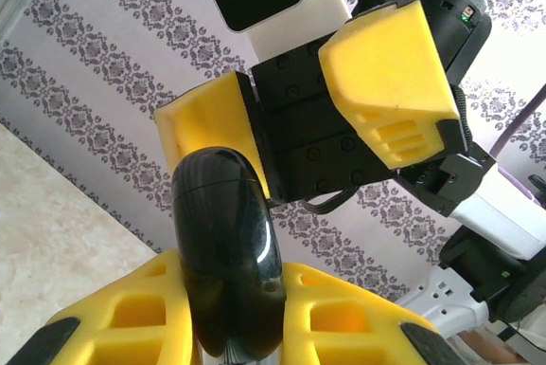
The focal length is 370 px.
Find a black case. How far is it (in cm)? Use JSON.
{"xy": [220, 217], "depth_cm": 7.2}
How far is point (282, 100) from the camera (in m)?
0.176
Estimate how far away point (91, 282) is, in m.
0.517
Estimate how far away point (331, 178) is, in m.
0.168
